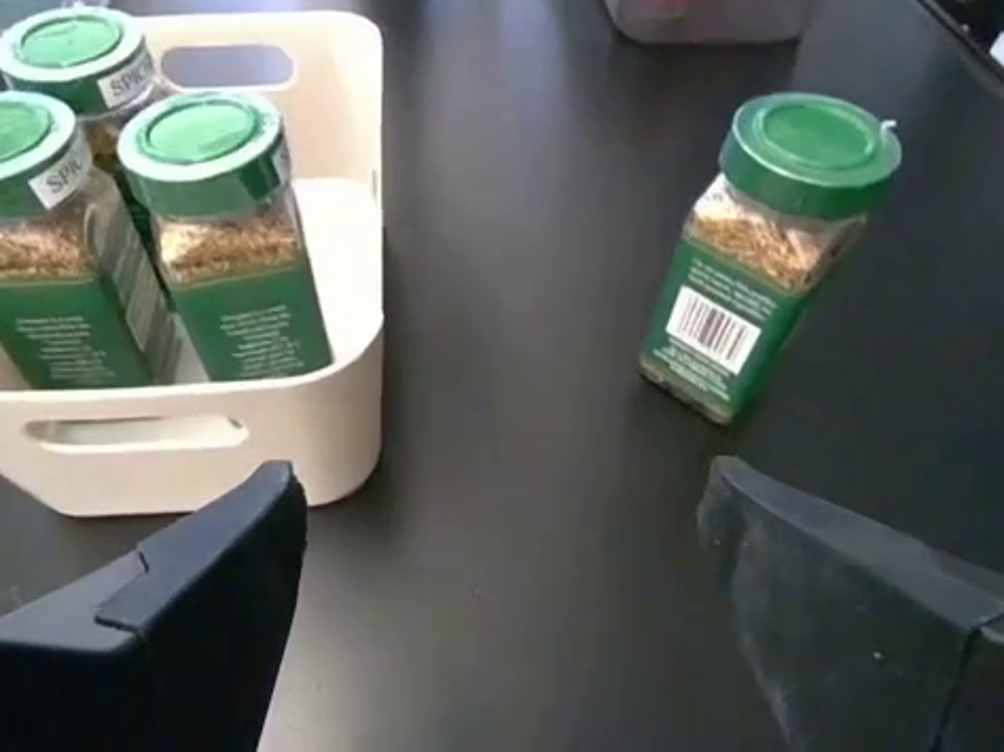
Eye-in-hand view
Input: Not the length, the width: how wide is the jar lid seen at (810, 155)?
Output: 4.3 cm or so.
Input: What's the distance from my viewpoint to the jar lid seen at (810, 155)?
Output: The depth is 18.2 cm.
